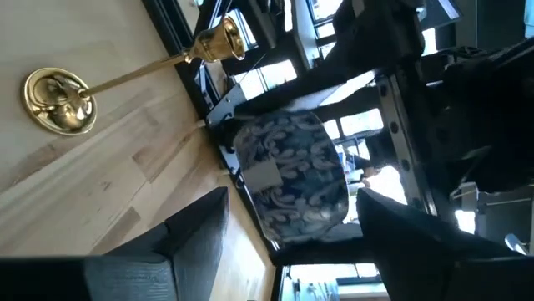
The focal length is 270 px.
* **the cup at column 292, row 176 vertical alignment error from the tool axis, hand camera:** 0.011 m up
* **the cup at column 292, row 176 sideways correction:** 0.003 m left
